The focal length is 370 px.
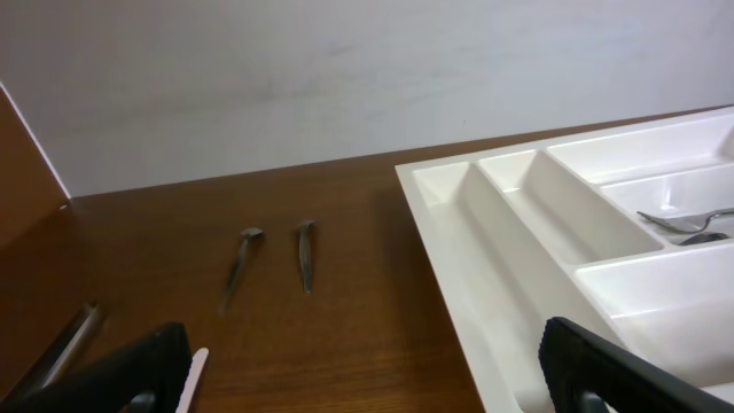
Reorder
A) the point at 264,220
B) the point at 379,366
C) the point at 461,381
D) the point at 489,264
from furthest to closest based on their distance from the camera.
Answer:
the point at 264,220 > the point at 489,264 > the point at 379,366 > the point at 461,381

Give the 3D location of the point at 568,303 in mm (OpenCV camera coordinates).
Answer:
(145, 70, 268)

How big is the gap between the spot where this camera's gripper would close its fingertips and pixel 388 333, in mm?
223

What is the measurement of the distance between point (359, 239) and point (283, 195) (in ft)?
0.567

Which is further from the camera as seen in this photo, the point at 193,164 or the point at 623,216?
the point at 193,164

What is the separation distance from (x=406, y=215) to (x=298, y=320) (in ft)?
0.616

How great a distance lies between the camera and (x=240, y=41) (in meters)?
0.545

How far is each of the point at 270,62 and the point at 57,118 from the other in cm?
36.4

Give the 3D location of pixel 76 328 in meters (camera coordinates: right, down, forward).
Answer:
(-0.274, 0.113, 0.345)

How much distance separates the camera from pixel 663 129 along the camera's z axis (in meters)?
0.441

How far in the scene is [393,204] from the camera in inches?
18.94

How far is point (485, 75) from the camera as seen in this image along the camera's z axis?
57.3cm

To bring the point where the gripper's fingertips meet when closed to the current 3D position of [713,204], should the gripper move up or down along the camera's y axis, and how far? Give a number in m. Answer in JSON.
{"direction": "up", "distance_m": 0.037}

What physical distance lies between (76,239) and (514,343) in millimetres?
583

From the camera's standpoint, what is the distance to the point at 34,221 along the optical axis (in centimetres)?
59.6

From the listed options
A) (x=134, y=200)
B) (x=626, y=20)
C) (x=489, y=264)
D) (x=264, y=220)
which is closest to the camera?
(x=489, y=264)

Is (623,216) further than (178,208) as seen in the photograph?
No

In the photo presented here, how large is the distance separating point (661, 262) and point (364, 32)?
0.457 m

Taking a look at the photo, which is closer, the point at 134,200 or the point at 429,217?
the point at 429,217

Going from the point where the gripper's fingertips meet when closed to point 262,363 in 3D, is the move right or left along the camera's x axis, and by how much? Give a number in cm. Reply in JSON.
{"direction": "left", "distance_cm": 8.5}

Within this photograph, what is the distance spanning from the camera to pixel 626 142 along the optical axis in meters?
0.447

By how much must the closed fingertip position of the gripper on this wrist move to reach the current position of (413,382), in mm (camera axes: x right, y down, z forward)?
(33, 92, 170)

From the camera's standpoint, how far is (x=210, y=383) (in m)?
0.288

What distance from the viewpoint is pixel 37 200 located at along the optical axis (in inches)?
23.82

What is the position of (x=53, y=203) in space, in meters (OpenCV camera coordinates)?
(-0.541, -0.007, 0.631)

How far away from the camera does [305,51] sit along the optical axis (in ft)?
1.810

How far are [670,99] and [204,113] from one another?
750 millimetres
